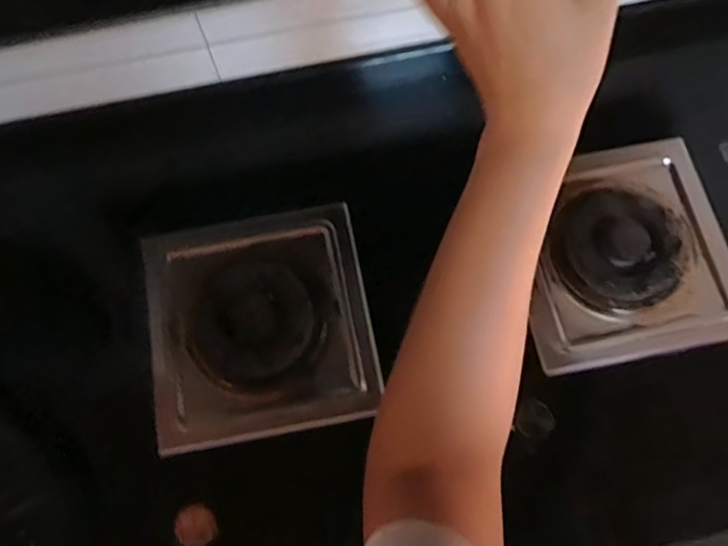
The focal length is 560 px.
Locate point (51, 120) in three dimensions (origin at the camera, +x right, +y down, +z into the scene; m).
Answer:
(-0.332, -0.162, 0.584)

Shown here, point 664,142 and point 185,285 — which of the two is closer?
point 185,285

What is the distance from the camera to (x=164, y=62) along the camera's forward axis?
1.913 feet

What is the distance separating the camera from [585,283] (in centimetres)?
59.6

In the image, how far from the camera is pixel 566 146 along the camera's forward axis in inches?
12.03

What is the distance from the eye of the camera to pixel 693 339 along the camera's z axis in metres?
0.594

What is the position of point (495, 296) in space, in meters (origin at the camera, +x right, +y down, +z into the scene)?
(0.077, 0.014, 0.330)

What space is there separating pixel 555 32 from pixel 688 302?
1.393 ft

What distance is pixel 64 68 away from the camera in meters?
0.564

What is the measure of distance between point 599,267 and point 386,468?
0.371 meters

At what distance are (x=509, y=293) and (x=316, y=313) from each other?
0.942 feet

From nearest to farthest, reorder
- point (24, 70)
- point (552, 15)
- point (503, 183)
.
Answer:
point (552, 15)
point (503, 183)
point (24, 70)

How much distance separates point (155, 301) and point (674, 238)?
1.805 feet

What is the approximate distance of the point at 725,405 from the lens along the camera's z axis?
0.656 metres

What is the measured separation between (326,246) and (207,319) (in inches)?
5.81

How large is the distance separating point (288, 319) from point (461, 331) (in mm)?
278

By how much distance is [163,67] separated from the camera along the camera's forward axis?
1.926 feet

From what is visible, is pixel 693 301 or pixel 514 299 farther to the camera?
pixel 693 301

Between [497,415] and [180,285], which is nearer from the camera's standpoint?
[497,415]

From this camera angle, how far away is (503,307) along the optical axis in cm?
33.2

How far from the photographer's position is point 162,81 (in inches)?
23.63

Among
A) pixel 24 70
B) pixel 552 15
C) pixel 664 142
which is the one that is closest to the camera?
pixel 552 15

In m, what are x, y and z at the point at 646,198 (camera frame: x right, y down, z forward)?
(0.297, -0.078, 0.600)
